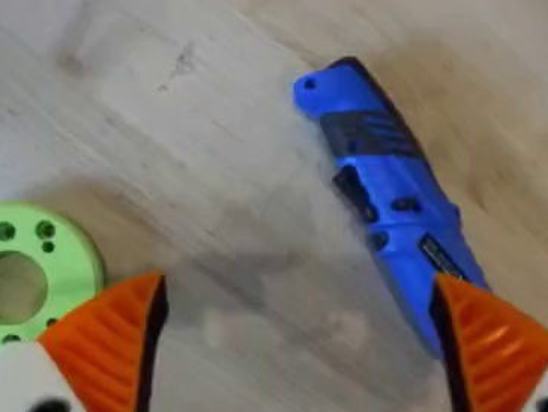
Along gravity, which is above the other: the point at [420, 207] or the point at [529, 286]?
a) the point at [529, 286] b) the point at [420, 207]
b)

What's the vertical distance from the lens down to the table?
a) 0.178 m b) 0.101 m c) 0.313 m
c)

